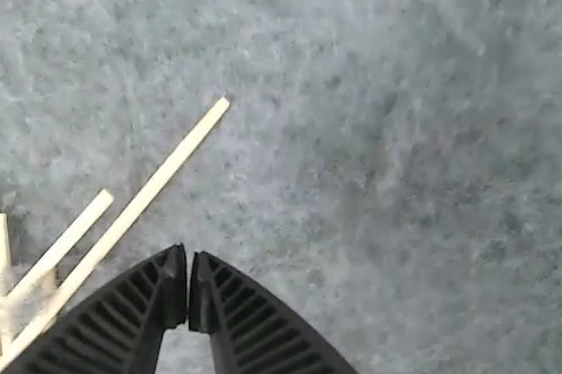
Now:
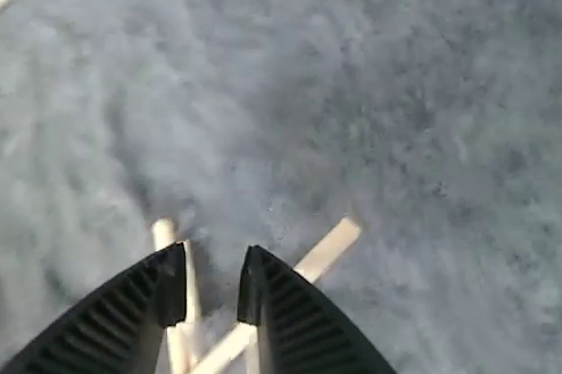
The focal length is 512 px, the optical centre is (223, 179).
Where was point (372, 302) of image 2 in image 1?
[134, 257]
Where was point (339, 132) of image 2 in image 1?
[119, 139]
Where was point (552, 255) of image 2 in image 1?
[244, 220]
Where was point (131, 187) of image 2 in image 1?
out of view
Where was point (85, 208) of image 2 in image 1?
out of view
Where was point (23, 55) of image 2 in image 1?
out of view
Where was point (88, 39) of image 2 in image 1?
out of view
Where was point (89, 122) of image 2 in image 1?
out of view
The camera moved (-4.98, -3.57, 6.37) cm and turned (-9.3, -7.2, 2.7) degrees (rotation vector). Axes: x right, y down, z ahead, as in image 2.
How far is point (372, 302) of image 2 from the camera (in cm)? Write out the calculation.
Match in image 1: (134, 257)
Lens distortion: small
Corrected for the turn = (134, 257) rotated by (9.3, 7.2, -2.7) degrees = (202, 175)
Shift in x = 202 − 372 = -170 px
Pixels from centre = 202 − 223 = -21 px
Depth = (focal length × move right − pixels from centre × move ahead) / shift = (512 × (-4.98) − (-21) × 6.37) / (-170) = (-2549.76 − (-133.77)) / (-170) = -2415.99 / (-170) = 14.2 cm
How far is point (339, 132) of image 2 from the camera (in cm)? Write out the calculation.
Match in image 1: (119, 139)
Lens distortion: small
Corrected for the turn = (119, 139) rotated by (9.3, 7.2, -2.7) degrees = (179, 59)
Shift in x = 179 − 339 = -160 px
Pixels from centre = 179 − 223 = -44 px
Depth = (focal length × move right − pixels from centre × move ahead) / shift = (512 × (-4.98) − (-44) × 6.37) / (-160) = (-2549.76 − (-280.28)) / (-160) = -2269.48 / (-160) = 14.2 cm
